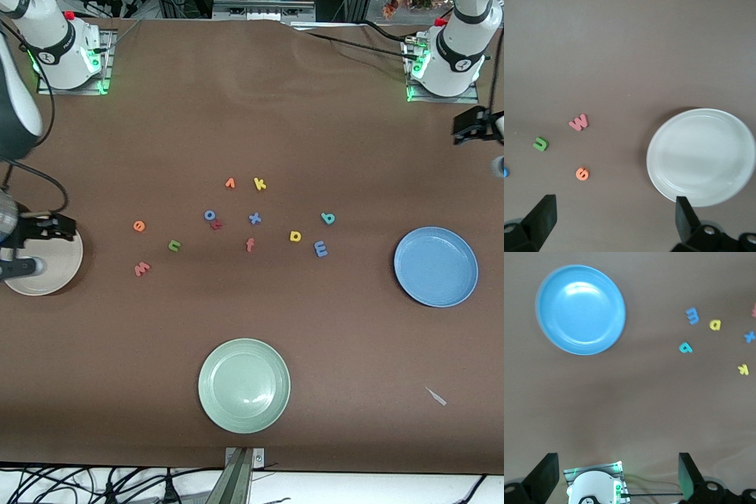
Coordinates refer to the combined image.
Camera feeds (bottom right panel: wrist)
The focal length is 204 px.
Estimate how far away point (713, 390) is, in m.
0.60
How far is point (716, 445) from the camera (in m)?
0.69
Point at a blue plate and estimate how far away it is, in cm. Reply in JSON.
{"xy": [580, 308], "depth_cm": 48.0}
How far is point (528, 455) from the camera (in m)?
0.63
